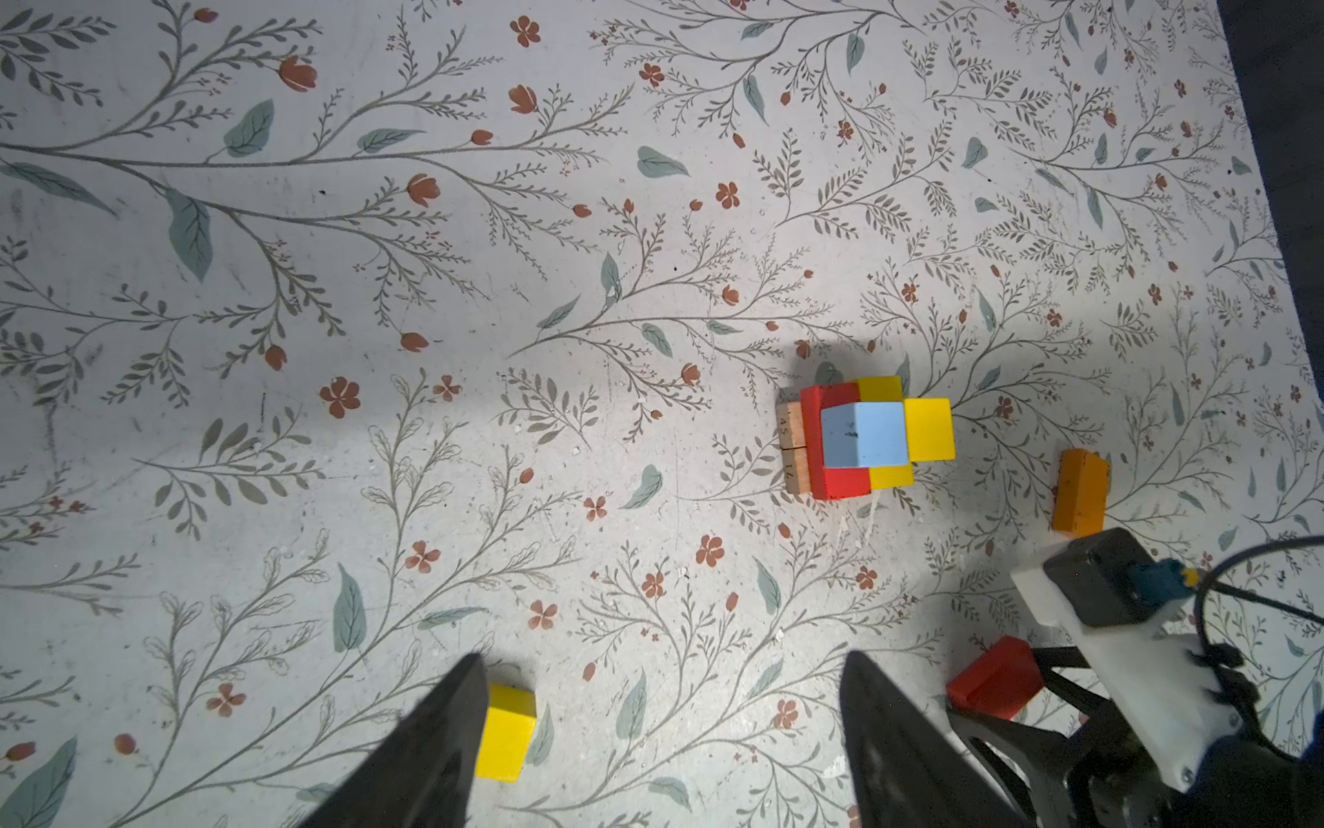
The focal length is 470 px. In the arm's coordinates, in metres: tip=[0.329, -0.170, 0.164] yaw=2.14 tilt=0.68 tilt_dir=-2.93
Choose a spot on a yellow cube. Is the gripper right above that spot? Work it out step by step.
Yellow cube: at (512, 705)
Where the gripper would land: (577, 572)
Offset right in the picture ≈ -0.030 m
Offset up in the picture ≈ -0.049 m
Picture right, in the arm's axes = (cos(yaw), sin(yaw)) = (cos(2.14), sin(2.14)) = (-0.539, 0.842)
Picture up, in the arm's axes = (-sin(yaw), cos(yaw)) = (-0.842, -0.539)
Move = offset right · picture right + offset up · picture up = -0.030 · (-0.539, 0.842) + (-0.049) · (-0.842, -0.539) = (0.057, 0.001) m
Target = tip + move = (0.329, -0.170) + (0.057, 0.001) = (0.386, -0.169) m
Length of the move = √(0.057² + 0.001²) = 0.057 m
Lined up (within 0.02 m)? 0.057 ≥ 0.02, so no
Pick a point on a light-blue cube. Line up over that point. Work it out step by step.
Light-blue cube: at (862, 426)
Where the gripper would land: (577, 572)
Offset right in the picture ≈ 0.130 m
Offset up in the picture ≈ 0.066 m
Picture right, in the arm's axes = (cos(yaw), sin(yaw)) = (cos(2.14), sin(2.14)) = (-0.539, 0.842)
Picture up, in the arm's axes = (-sin(yaw), cos(yaw)) = (-0.842, -0.539)
Move = offset right · picture right + offset up · picture up = 0.130 · (-0.539, 0.842) + 0.066 · (-0.842, -0.539) = (-0.126, 0.074) m
Target = tip + move = (0.329, -0.170) + (-0.126, 0.074) = (0.203, -0.096) m
Length of the move = √((-0.126)² + 0.074²) = 0.146 m
Lined up before moving (within 0.02 m)? 0.146 ≥ 0.02, so no
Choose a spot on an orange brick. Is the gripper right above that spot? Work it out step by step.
Orange brick: at (1087, 472)
Where the gripper would land: (577, 572)
Offset right in the picture ≈ 0.356 m
Offset up in the picture ≈ 0.049 m
Picture right, in the arm's axes = (cos(yaw), sin(yaw)) = (cos(2.14), sin(2.14)) = (-0.539, 0.842)
Picture up, in the arm's axes = (-sin(yaw), cos(yaw)) = (-0.842, -0.539)
Move = offset right · picture right + offset up · picture up = 0.356 · (-0.539, 0.842) + 0.049 · (-0.842, -0.539) = (-0.233, 0.273) m
Target = tip + move = (0.329, -0.170) + (-0.233, 0.273) = (0.096, 0.103) m
Length of the move = √((-0.233)² + 0.273²) = 0.359 m
Lined up (within 0.02 m)? 0.359 ≥ 0.02, so no
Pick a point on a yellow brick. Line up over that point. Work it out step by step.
Yellow brick: at (931, 435)
Where the gripper would land: (577, 572)
Offset right in the picture ≈ 0.171 m
Offset up in the picture ≈ 0.064 m
Picture right, in the arm's axes = (cos(yaw), sin(yaw)) = (cos(2.14), sin(2.14)) = (-0.539, 0.842)
Picture up, in the arm's axes = (-sin(yaw), cos(yaw)) = (-0.842, -0.539)
Move = offset right · picture right + offset up · picture up = 0.171 · (-0.539, 0.842) + 0.064 · (-0.842, -0.539) = (-0.146, 0.109) m
Target = tip + move = (0.329, -0.170) + (-0.146, 0.109) = (0.183, -0.061) m
Length of the move = √((-0.146)² + 0.109²) = 0.182 m
Lined up before moving (within 0.02 m)? 0.182 ≥ 0.02, so no
